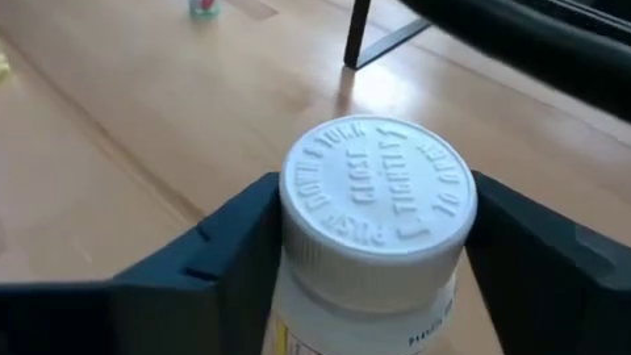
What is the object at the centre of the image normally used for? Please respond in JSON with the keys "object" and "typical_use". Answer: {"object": "white bottle with a screw-on lid", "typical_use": "storing contents such as pills or tablets"}
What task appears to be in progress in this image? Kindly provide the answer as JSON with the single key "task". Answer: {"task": "grasping a white bottle with a gripper"}
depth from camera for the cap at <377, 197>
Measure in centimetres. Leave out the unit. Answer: 8.7
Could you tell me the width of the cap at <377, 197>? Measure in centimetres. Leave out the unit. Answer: 3.8
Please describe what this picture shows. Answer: The picture shows a white bottle with a ribbed, embossed lid positioned between the dark jaws of a gripper, above a light brown wooden surface.
